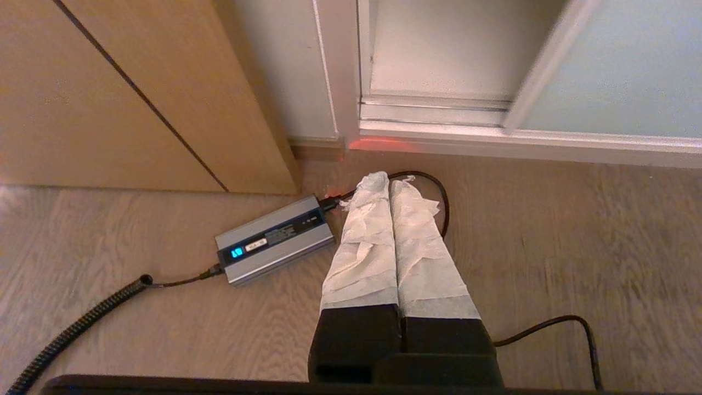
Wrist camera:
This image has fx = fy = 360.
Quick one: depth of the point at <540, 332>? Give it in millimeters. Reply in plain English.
Along the camera's viewing axis, the point at <540, 332> is 681 mm out.
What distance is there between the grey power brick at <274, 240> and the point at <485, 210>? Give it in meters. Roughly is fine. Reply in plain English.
The direct distance between the grey power brick at <274, 240> and the point at <485, 210> works out to 0.46 m.
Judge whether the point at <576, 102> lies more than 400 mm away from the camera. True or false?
true
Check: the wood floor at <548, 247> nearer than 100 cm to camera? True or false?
true
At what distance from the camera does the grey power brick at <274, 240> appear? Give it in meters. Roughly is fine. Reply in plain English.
The grey power brick at <274, 240> appears at a camera distance of 0.73 m.
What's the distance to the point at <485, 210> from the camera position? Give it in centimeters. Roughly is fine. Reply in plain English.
The point at <485, 210> lies at roughly 78 cm from the camera.
